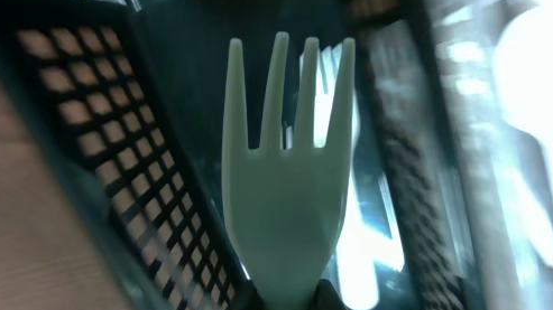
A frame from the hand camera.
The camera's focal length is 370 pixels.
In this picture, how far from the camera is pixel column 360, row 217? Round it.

8 inches

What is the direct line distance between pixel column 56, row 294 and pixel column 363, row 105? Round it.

9 inches

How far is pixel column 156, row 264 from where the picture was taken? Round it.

6 inches

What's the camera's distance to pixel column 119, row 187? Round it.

6 inches

